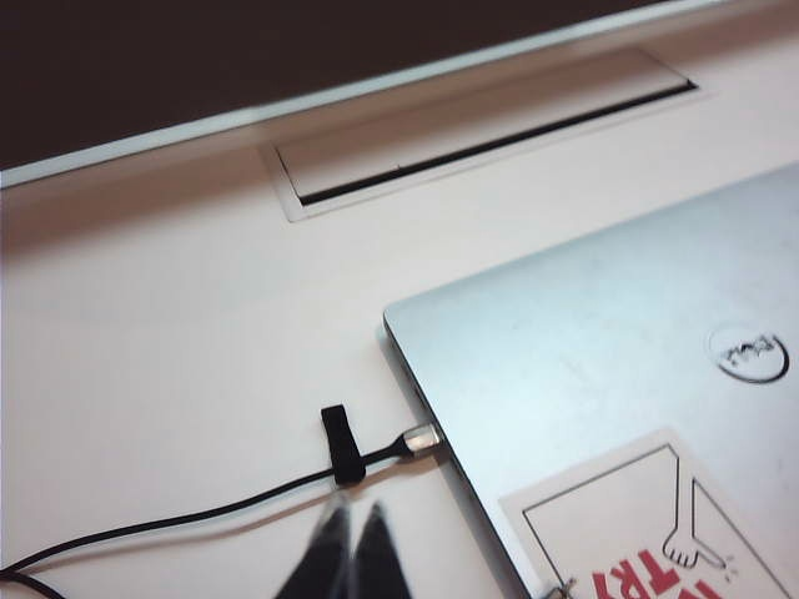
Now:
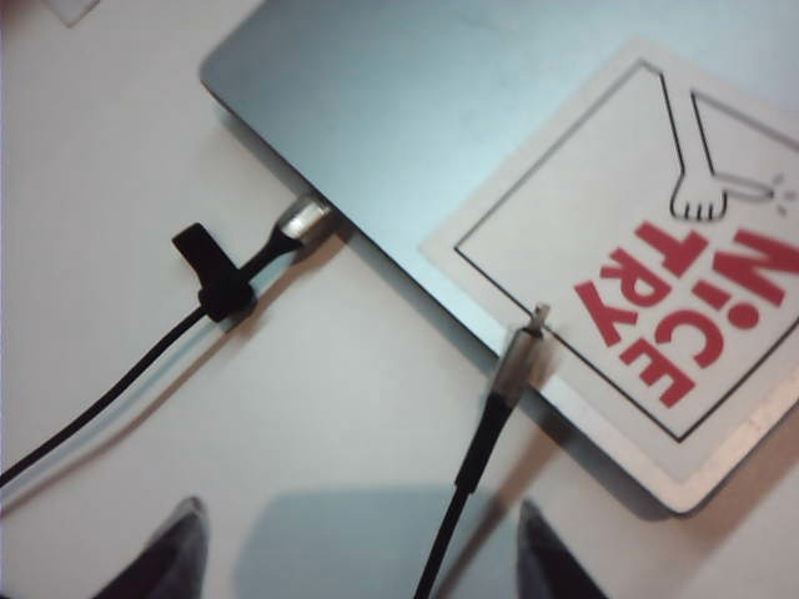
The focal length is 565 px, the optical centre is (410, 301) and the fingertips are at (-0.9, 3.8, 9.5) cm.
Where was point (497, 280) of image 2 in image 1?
[544, 546]
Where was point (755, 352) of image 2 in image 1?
out of view
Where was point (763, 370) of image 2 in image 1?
out of view
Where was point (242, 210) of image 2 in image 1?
[373, 409]
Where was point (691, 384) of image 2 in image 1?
out of view
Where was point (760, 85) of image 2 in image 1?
[736, 492]
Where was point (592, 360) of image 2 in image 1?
out of view
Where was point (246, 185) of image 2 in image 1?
[381, 392]
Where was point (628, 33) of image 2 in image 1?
[665, 420]
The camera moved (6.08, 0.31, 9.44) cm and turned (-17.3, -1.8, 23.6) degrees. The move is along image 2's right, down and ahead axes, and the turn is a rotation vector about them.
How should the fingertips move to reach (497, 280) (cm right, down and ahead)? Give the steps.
Match in image 1: (544, 546)
Lens distortion: small
With the camera's turn undone = (544, 546) rotated by (17.3, 1.8, -23.6) degrees = (602, 296)
Parallax in x = 602 - 497 = 105 px
Pixels from centre = 602 - 410 = 192 px
Depth = (focal length · move right - pixels from centre · move ahead) / parallax = (565 · 6.08 - 192 · 9.44) / 105 = (3435.2 - 1812.48) / 105 = 1622.72 / 105 = 15.5 cm
Right of the camera = (x - centre x) · depth / focal length = (497 - 410) · 15.5 / 565 = 2.4 cm
Down from the camera = (y - centre y) · depth / focal length = (280 - 301) · 15.5 / 565 = -0.6 cm
From the fingertips = (right, down, depth) - fingertips = (2.4, -0.6, 15.5) - (-0.9, 3.8, 9.5) = (3.3, -4.4, 6.0) cm
Between the fingers? no
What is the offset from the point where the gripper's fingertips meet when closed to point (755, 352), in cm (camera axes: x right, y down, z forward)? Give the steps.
Match in image 1: out of view, so can't triangulate
Estimated depth ≈ 13.0 cm
Right of the camera = (x - centre x) · depth / focal length = (755 - 410) · 13.0 / 565 = 7.9 cm
Down from the camera = (y - centre y) · depth / focal length = (352 - 301) · 13.0 / 565 = 1.2 cm
From the fingertips = (right, down, depth) - fingertips = (7.9, 1.2, 13.0) - (-0.9, 3.8, 9.5) = (8.8, -2.6, 3.5) cm
Between the fingers? no
